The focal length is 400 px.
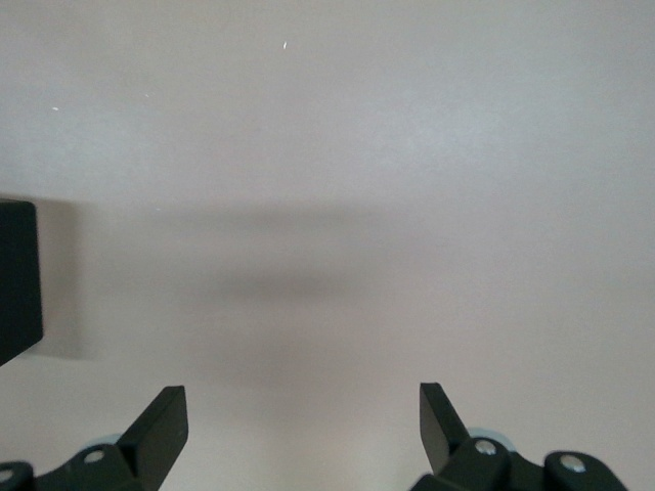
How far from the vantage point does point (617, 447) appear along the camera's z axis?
1.814ft

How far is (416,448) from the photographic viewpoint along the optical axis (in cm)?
59.2

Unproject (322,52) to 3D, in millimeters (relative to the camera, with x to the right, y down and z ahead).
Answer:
(-9, -246, 498)

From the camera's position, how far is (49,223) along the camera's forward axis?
59.0 cm

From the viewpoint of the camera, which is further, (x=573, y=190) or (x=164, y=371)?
(x=164, y=371)

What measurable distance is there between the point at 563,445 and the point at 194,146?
0.670 meters

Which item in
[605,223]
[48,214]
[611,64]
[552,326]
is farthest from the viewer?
[48,214]

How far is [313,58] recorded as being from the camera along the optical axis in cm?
50.0

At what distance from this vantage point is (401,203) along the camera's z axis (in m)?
0.523

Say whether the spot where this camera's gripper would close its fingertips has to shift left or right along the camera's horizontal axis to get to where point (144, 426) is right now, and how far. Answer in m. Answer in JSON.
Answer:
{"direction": "left", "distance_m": 0.045}

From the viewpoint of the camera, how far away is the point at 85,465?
0.099 meters

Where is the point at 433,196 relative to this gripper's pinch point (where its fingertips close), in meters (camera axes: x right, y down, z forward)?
(0.146, -0.125, 0.353)

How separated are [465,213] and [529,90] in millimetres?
165

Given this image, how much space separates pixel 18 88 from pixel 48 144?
0.276 feet

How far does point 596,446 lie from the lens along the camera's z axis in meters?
0.556

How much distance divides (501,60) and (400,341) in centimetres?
38.4

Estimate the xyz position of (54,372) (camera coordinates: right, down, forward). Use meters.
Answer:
(-0.452, 0.207, 0.644)

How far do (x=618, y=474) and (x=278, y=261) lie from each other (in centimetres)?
57.1

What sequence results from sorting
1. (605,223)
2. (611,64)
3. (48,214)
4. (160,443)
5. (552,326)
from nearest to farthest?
(160,443)
(611,64)
(605,223)
(552,326)
(48,214)

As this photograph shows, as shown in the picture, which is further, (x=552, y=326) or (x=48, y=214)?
(x=48, y=214)

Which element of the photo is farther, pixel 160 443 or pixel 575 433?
pixel 575 433

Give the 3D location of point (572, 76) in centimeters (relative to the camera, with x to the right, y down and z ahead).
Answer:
(29.0, -20.5, 46.9)

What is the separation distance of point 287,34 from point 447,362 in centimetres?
49.0

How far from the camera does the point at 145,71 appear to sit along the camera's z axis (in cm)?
52.9

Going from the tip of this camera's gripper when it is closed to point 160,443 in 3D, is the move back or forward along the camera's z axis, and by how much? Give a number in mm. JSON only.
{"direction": "back", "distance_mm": 38}

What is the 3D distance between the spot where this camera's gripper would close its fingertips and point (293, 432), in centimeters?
50.4

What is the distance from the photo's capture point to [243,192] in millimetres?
546
